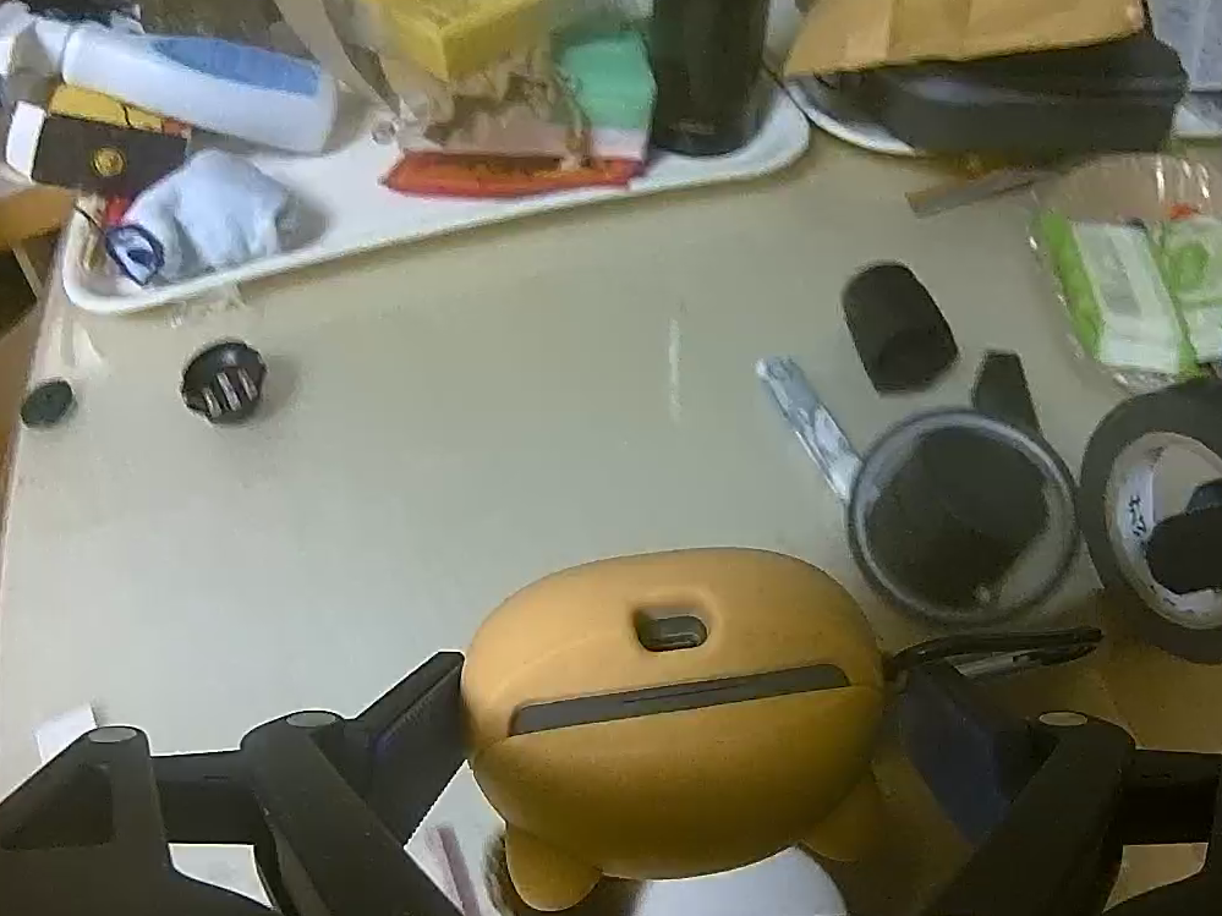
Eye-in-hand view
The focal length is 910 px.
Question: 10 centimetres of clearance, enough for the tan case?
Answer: Yes.

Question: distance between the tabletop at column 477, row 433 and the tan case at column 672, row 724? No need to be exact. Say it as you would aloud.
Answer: Twenty-seven centimetres.

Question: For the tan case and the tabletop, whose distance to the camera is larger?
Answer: The tabletop.

